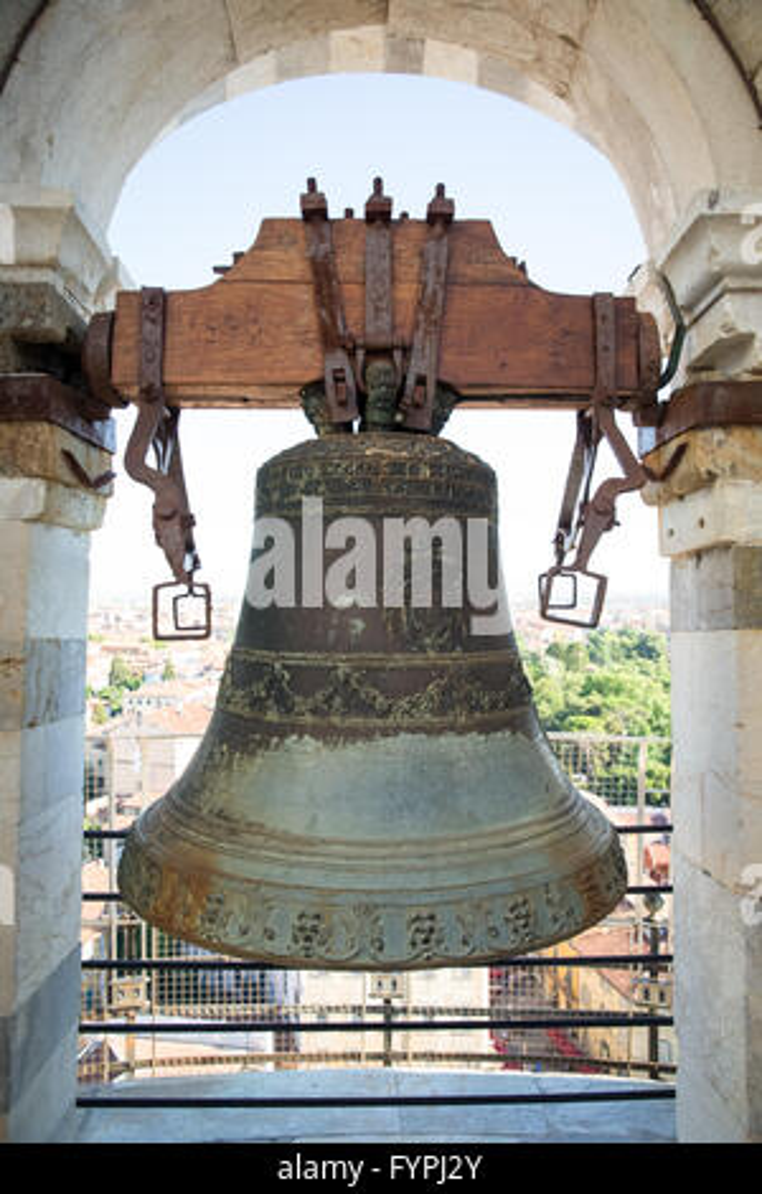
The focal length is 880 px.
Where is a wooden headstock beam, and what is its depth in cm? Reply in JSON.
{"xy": [476, 326], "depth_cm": 209.6}
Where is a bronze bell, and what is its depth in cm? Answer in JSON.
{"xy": [374, 750], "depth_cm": 170.6}
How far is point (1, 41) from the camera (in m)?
2.270
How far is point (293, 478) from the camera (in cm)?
185.4
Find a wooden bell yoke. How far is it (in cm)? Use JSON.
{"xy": [364, 321], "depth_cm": 199.9}
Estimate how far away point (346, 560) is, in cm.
179.6
